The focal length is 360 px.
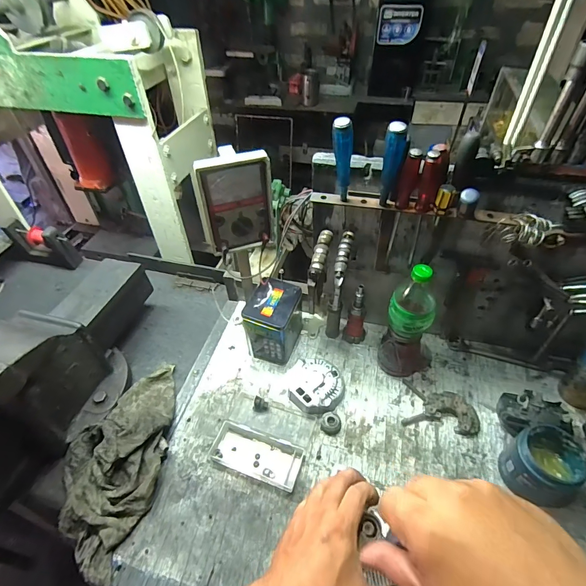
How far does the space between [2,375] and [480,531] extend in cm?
60.6

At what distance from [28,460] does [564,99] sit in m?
0.986

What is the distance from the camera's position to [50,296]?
1035 millimetres

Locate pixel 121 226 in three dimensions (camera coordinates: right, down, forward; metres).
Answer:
(-0.741, -0.289, 1.521)

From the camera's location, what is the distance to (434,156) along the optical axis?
492mm

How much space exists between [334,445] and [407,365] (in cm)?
22.4

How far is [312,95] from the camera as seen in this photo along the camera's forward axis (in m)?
2.469

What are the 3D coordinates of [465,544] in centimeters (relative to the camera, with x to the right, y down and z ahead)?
(9.9, 14.3, 20.7)

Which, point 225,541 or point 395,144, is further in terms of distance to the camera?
point 225,541

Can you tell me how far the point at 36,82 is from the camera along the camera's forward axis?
34.13 inches

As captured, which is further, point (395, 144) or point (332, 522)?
point (395, 144)

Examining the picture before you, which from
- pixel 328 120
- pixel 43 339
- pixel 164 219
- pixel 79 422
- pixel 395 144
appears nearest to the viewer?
pixel 395 144

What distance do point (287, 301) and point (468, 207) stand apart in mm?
380

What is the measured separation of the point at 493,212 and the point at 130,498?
0.728 metres

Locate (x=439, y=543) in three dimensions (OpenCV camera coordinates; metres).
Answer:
(0.085, 0.146, 0.211)

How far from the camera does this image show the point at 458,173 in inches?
20.35

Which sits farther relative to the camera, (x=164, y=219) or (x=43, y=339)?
(x=164, y=219)

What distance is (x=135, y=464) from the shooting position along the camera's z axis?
1.978 feet

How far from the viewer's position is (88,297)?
0.804 meters

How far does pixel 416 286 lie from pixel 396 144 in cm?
23.5

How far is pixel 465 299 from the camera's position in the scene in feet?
2.406

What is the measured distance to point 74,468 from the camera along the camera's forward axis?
25.24 inches

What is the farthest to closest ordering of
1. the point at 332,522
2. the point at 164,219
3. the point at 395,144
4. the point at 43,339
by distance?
1. the point at 164,219
2. the point at 43,339
3. the point at 395,144
4. the point at 332,522
